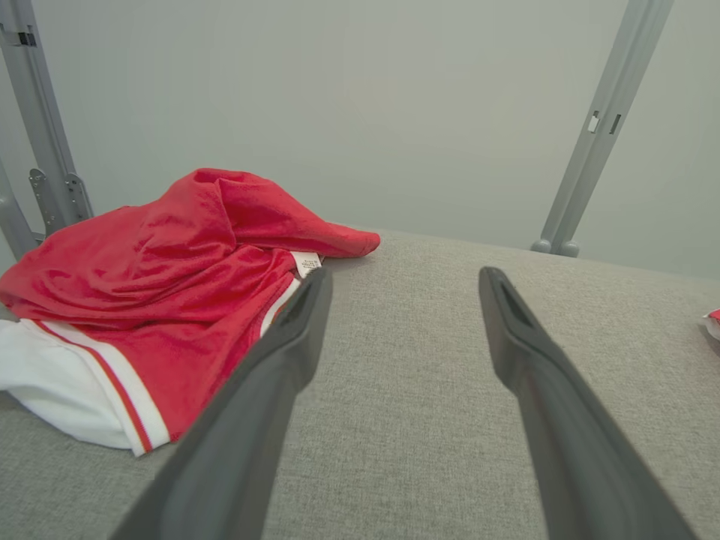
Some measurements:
3D distance between the spot at (514,154) and the spot at (428,406):
57.6 cm
Euclidean the spot at (538,247)–the spot at (31,508):
78.5 cm
closer one (the spot at (16,49), the spot at (31,508)):
the spot at (31,508)
Euclidean the spot at (187,333)–the spot at (432,509):
17.4 cm
range to the spot at (514,154):
65.2 cm
depth of the spot at (187,333):
24.0 cm
z offset the spot at (538,247) from the spot at (432,509):
55.8 cm
